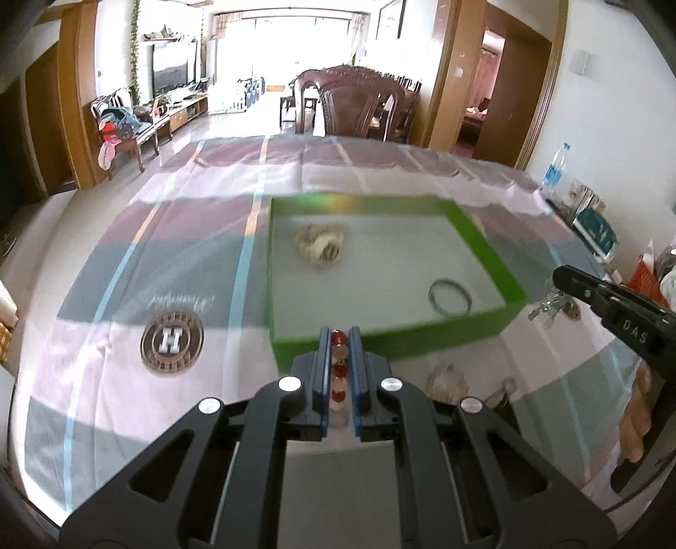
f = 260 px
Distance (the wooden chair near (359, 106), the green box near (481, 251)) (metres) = 0.873
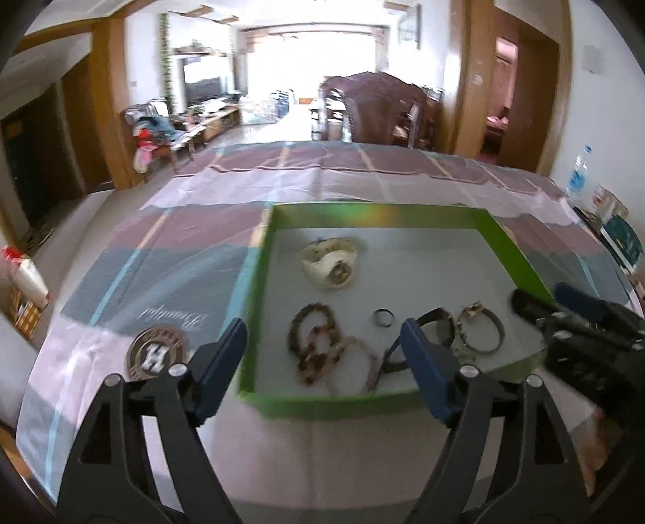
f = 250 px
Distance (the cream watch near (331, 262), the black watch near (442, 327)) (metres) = 0.128
